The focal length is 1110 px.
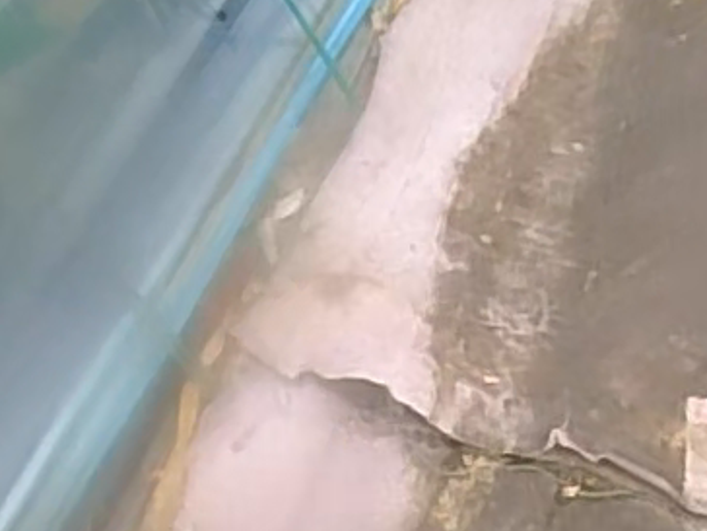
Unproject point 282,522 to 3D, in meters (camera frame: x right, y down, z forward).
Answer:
(-0.089, 0.320, 1.383)

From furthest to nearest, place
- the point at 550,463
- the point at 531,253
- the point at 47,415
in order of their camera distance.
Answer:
the point at 531,253 > the point at 550,463 > the point at 47,415

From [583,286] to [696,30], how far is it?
0.613 m

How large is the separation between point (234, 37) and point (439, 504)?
71.0cm

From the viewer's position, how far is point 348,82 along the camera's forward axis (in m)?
1.718

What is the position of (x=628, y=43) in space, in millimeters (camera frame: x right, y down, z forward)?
(472, -382, 1965)

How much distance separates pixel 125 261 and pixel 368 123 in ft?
1.546

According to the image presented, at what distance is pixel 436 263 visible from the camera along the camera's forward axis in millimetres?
1636

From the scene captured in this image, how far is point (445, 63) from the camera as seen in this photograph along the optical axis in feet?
6.003

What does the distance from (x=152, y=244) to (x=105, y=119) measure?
0.580 ft

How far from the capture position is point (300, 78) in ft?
5.377

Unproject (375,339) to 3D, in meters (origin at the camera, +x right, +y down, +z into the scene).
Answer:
(0.030, 0.101, 1.533)

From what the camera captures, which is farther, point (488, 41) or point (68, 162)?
point (488, 41)

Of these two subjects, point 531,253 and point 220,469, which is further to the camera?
point 531,253

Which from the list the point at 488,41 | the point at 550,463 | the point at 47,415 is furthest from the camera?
the point at 488,41

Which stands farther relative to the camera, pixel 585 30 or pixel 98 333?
pixel 585 30

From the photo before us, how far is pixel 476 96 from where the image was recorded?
5.957 feet

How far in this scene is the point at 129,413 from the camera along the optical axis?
4.486 feet

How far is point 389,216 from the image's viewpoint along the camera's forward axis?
1.652m

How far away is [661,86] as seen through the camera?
1922mm

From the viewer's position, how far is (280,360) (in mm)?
1476

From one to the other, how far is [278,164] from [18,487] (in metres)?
0.604

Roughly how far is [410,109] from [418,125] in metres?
0.029
